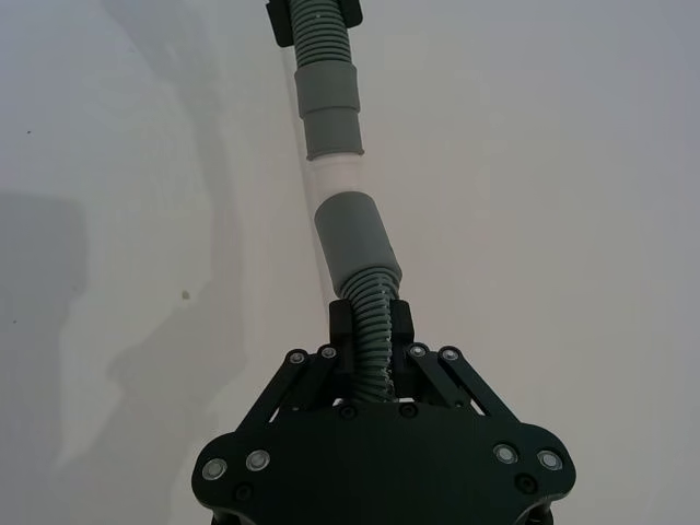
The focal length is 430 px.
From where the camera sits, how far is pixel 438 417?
0.12 meters

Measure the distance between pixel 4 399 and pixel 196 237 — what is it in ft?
0.40

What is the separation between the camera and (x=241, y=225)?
281 millimetres

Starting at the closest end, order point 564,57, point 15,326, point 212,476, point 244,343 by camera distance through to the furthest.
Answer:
point 212,476 → point 15,326 → point 244,343 → point 564,57

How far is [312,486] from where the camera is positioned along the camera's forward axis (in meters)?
0.10

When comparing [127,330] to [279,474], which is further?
[127,330]

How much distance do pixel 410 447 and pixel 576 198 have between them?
0.34 meters

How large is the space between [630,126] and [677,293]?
162 mm

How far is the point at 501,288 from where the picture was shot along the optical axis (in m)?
0.34

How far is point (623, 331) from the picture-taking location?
0.36 meters

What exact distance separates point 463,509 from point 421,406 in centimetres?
3.0

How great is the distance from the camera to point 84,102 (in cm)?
21.8

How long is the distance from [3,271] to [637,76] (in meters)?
0.52

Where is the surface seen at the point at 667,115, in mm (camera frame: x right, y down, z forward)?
(308, -144, 416)

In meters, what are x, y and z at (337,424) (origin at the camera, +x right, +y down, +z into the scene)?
(-0.004, 0.045, 0.118)

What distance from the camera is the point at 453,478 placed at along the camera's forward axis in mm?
104

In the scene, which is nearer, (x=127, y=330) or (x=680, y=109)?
(x=127, y=330)

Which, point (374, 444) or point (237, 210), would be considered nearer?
point (374, 444)

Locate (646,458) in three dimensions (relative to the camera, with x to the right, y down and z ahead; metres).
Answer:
(0.236, 0.157, 0.340)

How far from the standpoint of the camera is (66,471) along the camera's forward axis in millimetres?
175

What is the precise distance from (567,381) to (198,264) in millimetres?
295

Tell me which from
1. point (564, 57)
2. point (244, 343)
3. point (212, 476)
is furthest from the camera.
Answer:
point (564, 57)

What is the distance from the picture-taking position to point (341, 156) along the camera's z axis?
0.578 feet
